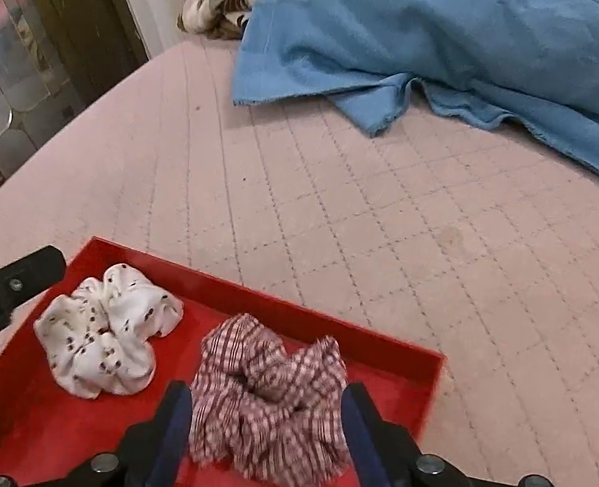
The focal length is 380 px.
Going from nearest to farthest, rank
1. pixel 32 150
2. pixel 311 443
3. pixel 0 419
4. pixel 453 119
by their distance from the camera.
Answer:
pixel 311 443 < pixel 0 419 < pixel 453 119 < pixel 32 150

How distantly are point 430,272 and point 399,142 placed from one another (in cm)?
14.7

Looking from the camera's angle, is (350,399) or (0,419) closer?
(350,399)

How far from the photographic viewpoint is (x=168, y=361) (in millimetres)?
199

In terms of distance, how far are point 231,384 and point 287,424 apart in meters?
0.032

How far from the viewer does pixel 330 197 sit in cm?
28.7

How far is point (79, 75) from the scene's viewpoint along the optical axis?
782mm

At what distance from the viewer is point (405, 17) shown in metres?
0.329

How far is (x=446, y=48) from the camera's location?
0.332 m

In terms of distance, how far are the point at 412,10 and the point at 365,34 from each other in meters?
0.061

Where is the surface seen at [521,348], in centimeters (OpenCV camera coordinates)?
(13.2, 5.6, 18.7)

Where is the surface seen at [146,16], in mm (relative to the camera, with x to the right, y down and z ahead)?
(-402, -653, 854)

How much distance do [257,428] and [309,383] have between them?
31 millimetres

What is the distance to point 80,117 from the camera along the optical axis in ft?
1.652

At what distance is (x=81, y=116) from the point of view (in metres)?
0.505

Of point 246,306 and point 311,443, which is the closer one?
point 311,443

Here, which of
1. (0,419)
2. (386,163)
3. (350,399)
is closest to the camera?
(350,399)

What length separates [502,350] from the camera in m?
0.189

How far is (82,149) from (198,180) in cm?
22.2

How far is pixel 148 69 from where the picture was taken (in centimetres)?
55.5

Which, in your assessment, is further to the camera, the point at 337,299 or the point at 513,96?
the point at 513,96

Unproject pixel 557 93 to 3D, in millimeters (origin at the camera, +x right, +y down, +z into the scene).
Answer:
(262, -160, 294)

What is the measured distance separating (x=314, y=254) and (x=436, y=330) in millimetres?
93
